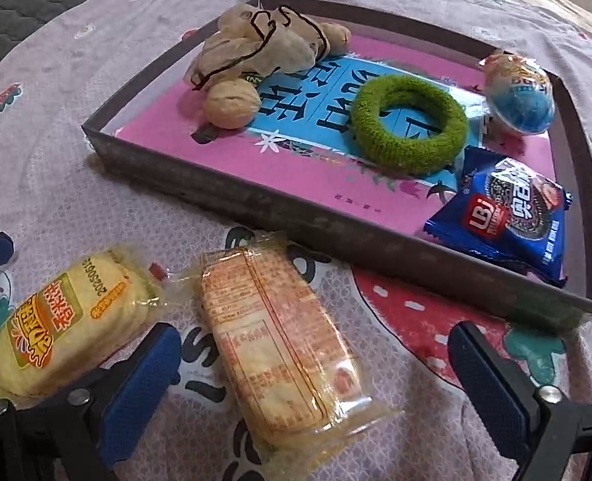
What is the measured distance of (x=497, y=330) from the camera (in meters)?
0.126

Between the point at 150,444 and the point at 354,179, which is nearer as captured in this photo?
the point at 150,444

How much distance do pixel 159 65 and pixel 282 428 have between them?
24.1 cm

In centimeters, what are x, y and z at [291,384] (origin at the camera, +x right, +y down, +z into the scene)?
(-0.2, 4.3, 9.2)

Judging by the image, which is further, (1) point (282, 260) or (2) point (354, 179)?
(2) point (354, 179)

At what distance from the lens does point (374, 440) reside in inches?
4.01

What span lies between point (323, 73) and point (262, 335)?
0.200 m

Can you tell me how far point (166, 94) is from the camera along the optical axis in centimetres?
21.9

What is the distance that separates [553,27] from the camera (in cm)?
34.3

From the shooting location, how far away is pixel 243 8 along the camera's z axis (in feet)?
0.626

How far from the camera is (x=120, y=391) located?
73 millimetres

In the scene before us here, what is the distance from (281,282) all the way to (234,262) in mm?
20

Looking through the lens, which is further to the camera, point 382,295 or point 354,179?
point 354,179

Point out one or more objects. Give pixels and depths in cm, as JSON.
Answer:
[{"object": "orange biscuit packet", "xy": [276, 344], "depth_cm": 10.1}]

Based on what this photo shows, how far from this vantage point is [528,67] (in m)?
0.155

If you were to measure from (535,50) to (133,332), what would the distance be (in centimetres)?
45.2

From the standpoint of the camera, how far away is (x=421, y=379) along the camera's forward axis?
0.116 m

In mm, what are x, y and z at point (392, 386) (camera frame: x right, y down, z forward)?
(36, 57, 115)
